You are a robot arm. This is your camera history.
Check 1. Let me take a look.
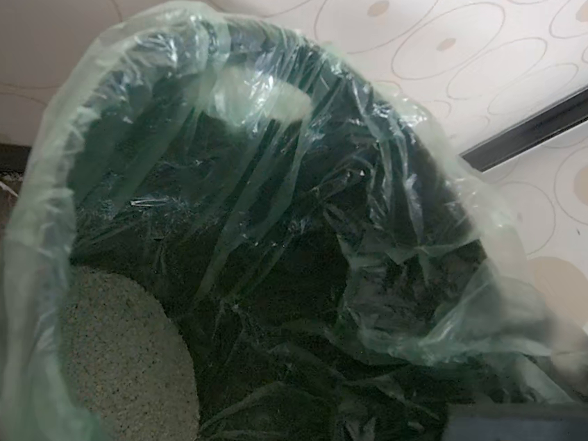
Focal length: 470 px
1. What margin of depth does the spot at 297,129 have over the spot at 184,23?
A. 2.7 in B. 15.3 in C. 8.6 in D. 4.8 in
A.
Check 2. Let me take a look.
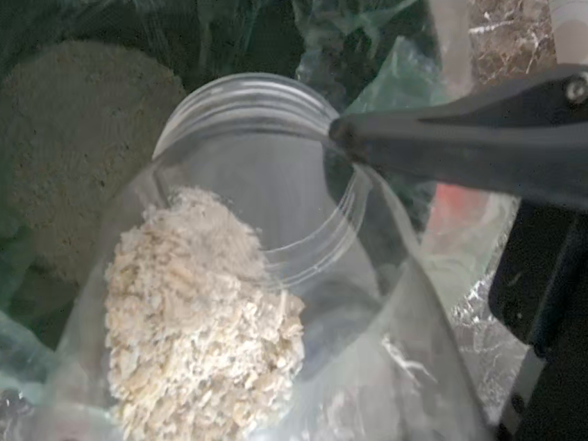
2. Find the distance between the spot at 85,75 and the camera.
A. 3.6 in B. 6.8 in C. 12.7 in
C.
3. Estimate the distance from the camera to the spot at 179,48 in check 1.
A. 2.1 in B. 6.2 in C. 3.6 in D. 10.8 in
B.
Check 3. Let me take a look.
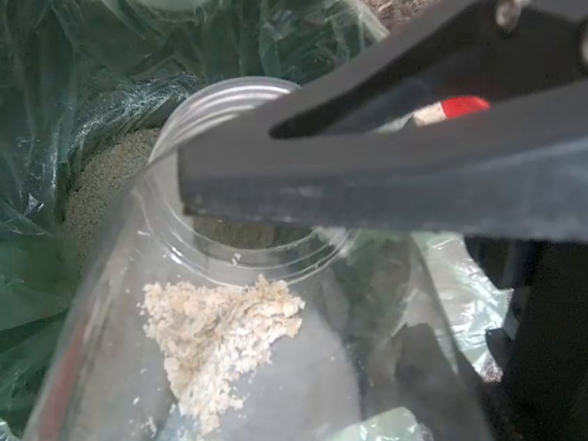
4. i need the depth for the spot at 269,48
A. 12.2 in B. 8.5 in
B.
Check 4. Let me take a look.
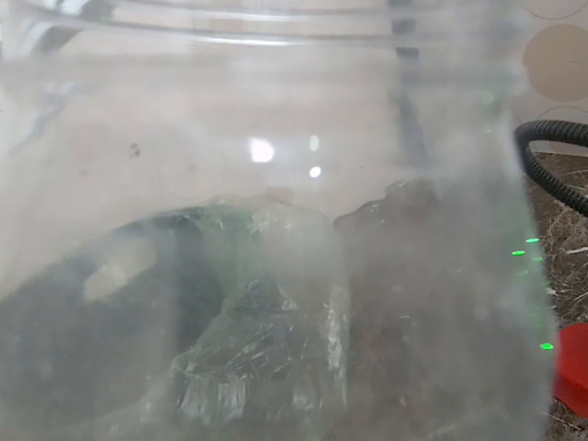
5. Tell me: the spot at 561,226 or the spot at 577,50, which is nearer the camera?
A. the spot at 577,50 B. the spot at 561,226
B.
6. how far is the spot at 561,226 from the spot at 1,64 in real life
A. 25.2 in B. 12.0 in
A.
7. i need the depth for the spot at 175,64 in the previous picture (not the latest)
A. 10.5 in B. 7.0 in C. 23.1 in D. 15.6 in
A.
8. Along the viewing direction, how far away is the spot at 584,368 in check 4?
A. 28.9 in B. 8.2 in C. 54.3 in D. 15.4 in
D.
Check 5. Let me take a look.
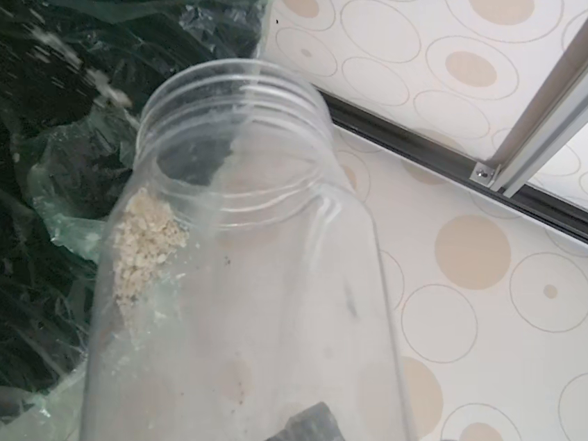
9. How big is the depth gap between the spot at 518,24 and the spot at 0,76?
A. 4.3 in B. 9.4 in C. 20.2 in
B.
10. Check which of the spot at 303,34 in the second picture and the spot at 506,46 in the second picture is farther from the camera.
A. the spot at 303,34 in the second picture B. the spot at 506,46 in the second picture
B.
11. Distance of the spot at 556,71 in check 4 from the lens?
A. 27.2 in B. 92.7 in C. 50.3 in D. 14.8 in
A.
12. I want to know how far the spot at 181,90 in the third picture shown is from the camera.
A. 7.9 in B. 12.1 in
B.
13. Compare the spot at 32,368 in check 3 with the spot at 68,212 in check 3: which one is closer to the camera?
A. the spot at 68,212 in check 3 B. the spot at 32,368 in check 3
B.
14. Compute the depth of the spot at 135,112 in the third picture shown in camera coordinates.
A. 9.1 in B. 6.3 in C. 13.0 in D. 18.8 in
C.
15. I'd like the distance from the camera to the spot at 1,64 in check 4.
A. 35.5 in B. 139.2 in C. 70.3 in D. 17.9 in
D.
